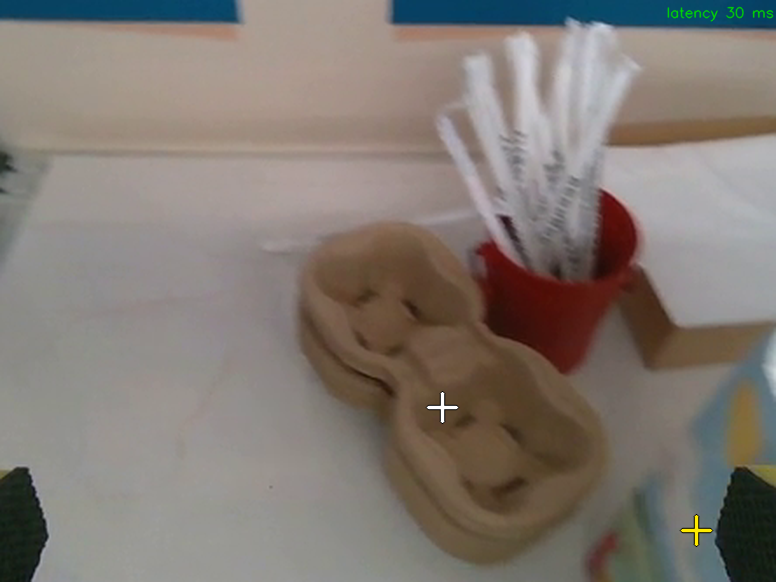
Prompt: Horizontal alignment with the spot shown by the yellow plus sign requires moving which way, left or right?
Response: Right, that's it.

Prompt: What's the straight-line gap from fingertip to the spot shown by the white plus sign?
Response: Distance is 31.8 cm.

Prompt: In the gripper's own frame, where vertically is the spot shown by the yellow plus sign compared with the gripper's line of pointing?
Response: About 13.7 cm down.

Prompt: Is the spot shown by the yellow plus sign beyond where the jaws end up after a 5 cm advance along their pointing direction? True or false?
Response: true

